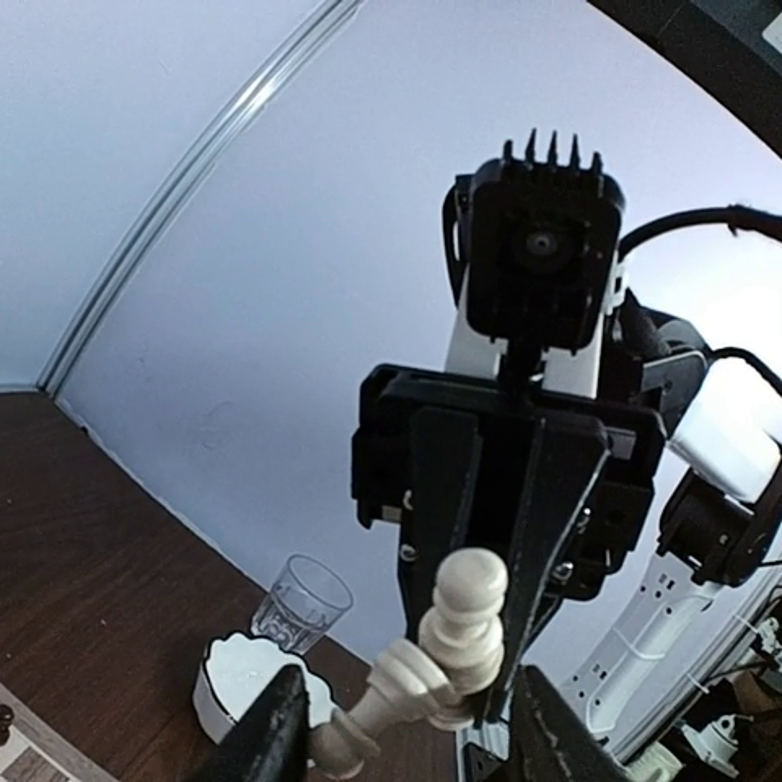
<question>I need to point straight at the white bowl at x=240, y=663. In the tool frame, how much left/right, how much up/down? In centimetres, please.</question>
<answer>left: 14.6 cm, down: 29.0 cm</answer>
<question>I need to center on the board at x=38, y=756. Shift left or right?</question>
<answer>left</answer>
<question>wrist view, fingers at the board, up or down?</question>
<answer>down</answer>
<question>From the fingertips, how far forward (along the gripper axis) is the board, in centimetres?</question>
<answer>approximately 5.1 cm</answer>
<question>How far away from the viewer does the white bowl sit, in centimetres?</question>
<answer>approximately 42.4 cm</answer>
